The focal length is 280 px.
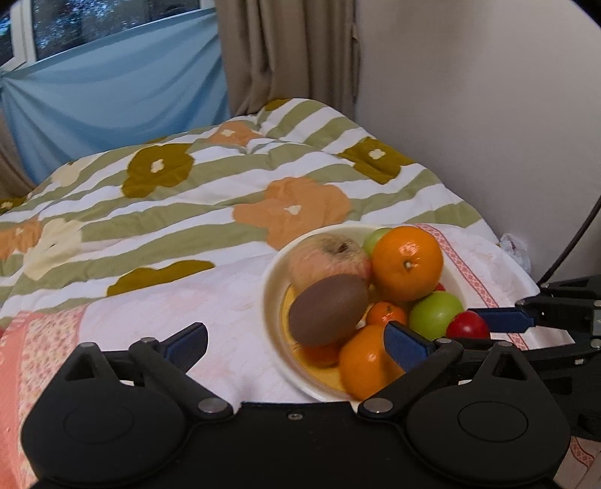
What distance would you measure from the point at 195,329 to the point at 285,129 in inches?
39.26

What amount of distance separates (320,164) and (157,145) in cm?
56.2

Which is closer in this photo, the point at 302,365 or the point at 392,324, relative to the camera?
the point at 392,324

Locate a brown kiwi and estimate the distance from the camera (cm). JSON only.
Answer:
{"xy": [327, 310], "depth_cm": 17.8}

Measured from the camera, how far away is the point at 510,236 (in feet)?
2.304

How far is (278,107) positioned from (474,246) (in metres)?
0.958

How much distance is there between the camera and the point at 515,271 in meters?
0.262

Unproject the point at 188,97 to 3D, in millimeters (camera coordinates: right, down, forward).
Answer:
(-521, -793, 1124)

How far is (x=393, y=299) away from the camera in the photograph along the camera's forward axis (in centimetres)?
22.3

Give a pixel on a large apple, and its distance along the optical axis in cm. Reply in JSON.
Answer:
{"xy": [325, 258], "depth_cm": 22.1}

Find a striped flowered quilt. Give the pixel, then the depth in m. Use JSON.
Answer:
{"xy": [169, 211], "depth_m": 0.660}

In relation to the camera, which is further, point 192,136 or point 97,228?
point 192,136

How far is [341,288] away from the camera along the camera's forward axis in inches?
7.11

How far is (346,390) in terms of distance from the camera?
0.191 m

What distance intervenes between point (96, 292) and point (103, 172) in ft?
1.705

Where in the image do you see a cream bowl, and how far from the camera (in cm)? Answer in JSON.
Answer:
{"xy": [271, 271], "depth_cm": 25.9}

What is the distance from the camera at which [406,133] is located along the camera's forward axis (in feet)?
3.395

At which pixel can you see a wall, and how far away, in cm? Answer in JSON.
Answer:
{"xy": [488, 113], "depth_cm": 63.0}

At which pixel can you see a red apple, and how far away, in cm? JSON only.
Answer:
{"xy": [468, 325], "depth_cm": 15.4}

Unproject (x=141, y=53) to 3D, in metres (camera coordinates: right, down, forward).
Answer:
(-0.703, -0.942, 0.861)

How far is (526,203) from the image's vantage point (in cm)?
62.4

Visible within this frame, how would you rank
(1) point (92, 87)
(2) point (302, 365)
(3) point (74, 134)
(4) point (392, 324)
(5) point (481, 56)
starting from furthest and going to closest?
(3) point (74, 134)
(1) point (92, 87)
(5) point (481, 56)
(2) point (302, 365)
(4) point (392, 324)

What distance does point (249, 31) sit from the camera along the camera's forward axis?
79.8 centimetres
